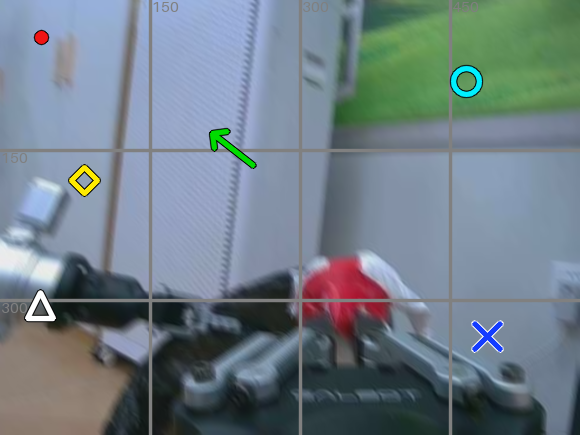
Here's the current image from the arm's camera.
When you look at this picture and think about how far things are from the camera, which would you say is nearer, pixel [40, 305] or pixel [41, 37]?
Closer: pixel [40, 305]
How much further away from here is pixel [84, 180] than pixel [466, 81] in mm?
Roughly 338 mm.
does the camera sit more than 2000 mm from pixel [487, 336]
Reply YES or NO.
NO
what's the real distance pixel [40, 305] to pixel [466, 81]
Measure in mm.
~1081 mm
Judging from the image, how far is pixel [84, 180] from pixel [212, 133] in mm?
Around 634 mm, point to point.
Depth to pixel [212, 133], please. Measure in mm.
Depth: 1065 mm.
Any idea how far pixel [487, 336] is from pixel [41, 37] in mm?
My estimate is 1875 mm.
